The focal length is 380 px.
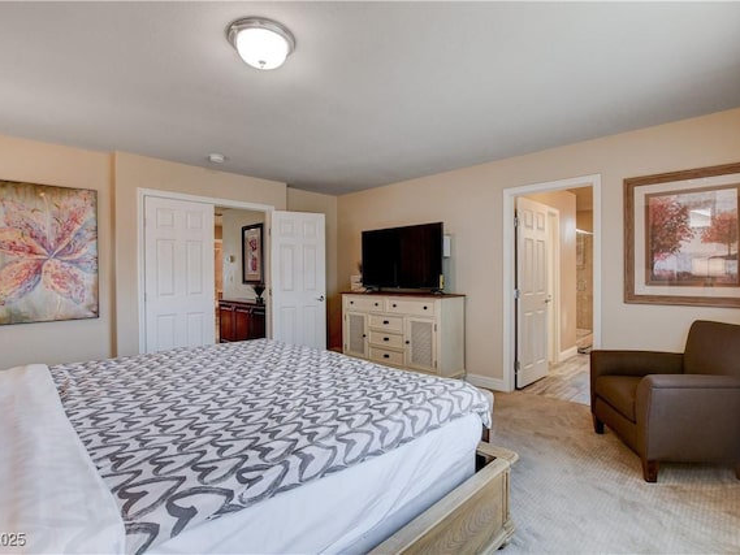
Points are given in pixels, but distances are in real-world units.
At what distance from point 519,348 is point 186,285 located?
354 cm

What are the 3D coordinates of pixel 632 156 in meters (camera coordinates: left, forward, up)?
(-2.14, 3.11, 0.99)

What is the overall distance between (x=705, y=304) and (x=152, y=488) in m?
3.55

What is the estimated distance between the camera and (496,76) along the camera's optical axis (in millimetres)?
2195

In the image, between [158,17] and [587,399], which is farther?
[587,399]

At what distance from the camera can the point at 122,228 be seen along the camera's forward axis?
353cm

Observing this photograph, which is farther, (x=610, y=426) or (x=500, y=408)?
(x=500, y=408)

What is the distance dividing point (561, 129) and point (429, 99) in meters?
1.25

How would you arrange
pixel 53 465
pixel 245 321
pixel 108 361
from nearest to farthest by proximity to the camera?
pixel 53 465
pixel 108 361
pixel 245 321

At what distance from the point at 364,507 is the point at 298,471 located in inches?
11.6

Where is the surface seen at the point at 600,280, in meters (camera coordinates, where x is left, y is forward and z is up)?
(-1.99, 3.29, -0.02)

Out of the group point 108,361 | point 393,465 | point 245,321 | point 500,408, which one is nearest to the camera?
point 393,465

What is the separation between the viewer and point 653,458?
2.13m

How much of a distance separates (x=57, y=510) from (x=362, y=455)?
76cm

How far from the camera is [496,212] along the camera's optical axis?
12.9 feet

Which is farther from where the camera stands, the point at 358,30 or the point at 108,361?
the point at 108,361

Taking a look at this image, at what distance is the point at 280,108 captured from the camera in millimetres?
2606

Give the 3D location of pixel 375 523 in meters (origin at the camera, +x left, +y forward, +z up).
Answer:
(-0.02, 1.25, -0.80)

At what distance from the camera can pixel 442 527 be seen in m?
1.31

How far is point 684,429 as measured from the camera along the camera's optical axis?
2111 mm

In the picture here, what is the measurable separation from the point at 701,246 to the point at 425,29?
258cm

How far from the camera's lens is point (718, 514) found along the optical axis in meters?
1.88

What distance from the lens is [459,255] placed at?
427 centimetres
